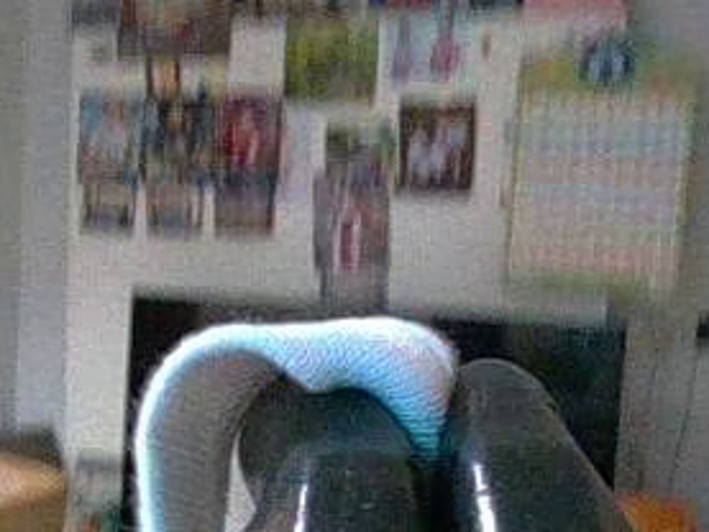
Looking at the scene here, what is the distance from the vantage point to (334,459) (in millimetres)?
73

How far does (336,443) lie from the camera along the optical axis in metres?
0.076

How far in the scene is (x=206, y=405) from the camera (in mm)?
95

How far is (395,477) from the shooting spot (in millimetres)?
72
